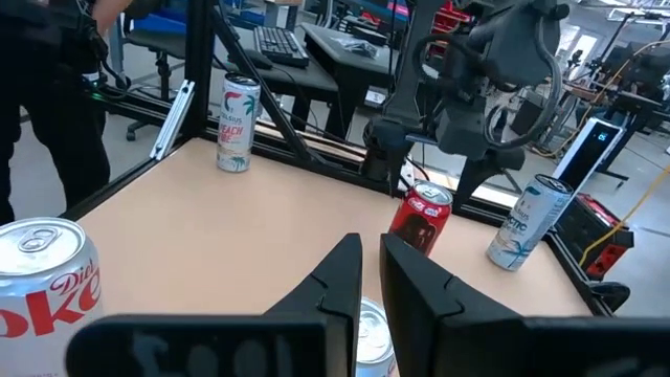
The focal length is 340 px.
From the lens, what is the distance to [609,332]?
3.4 cm

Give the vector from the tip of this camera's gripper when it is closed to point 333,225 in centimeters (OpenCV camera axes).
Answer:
(-2.1, 3.5, 42.3)

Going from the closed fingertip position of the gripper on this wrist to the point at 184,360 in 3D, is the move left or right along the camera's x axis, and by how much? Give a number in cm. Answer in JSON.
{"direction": "left", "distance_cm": 2.7}

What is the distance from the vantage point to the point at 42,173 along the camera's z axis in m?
1.741

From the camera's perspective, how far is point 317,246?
18.95 inches

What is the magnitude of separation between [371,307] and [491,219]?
0.499 meters

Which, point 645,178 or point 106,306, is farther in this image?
point 645,178

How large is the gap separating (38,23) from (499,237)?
34.13 inches

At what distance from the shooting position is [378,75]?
995mm

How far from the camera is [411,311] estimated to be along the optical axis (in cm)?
7.5

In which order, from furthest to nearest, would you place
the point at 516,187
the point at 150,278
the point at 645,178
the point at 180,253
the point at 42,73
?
the point at 645,178 > the point at 516,187 > the point at 42,73 > the point at 180,253 > the point at 150,278

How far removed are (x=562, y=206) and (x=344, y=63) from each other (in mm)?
703

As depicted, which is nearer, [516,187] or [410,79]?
[410,79]

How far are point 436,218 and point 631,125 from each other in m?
4.442

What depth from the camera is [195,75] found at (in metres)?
0.597

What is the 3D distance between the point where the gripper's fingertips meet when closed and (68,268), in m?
0.219

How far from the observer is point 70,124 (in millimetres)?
707

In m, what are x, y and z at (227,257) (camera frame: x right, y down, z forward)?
(-0.139, 0.081, 0.420)

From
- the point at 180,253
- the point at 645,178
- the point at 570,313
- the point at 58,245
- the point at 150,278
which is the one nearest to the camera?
the point at 58,245

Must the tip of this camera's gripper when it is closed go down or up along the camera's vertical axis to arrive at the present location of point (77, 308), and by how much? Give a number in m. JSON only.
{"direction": "down", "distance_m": 0.063}

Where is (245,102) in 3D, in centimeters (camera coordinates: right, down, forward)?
(-14.5, -13.7, 51.9)

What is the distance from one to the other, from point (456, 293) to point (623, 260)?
339.4 centimetres

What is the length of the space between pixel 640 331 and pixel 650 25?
18.375 ft

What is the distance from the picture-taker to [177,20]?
2.616 m

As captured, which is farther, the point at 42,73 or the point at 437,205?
the point at 42,73

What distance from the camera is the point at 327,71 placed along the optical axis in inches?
43.14

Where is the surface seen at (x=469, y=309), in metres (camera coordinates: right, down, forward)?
(0.023, 0.021, 0.061)
